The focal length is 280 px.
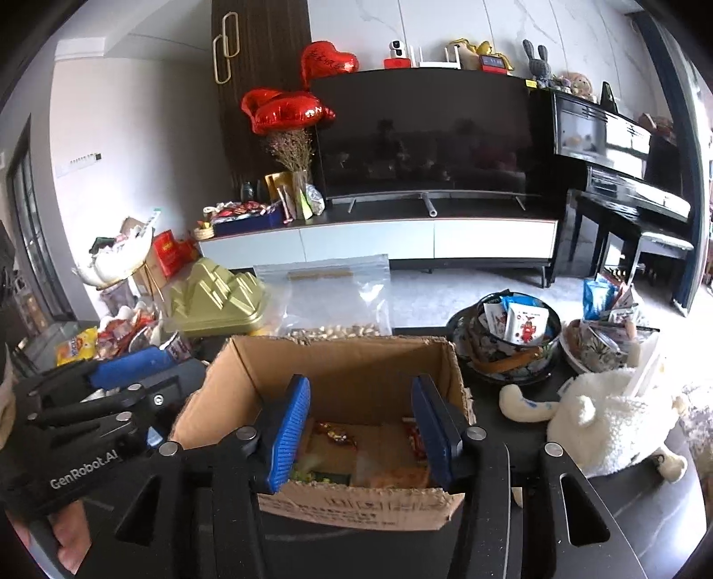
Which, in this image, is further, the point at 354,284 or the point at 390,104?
the point at 390,104

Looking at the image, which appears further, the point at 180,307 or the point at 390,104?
the point at 390,104

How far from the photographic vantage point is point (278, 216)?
4.325ft

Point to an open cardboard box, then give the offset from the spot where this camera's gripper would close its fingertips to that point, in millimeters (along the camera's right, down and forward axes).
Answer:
(342,357), offset (-19, 15, 144)

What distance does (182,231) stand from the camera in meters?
2.335

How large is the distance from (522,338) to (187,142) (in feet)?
11.041

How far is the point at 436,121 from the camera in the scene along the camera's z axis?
1.143 m

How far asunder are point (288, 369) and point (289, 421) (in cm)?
21.3

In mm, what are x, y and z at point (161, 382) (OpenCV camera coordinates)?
(-98, 38, 105)

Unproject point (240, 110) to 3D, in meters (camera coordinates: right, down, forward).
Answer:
(-0.721, -1.178, 1.222)

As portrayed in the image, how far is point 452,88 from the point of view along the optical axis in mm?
1011

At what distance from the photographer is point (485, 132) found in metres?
1.133

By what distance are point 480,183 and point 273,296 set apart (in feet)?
4.482

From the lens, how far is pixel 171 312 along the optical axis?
15.94 inches

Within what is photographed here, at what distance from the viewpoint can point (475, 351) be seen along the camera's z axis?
1.268 ft

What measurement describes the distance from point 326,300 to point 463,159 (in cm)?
129.4

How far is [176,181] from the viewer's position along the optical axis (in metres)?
2.140

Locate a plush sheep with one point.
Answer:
(606, 419)
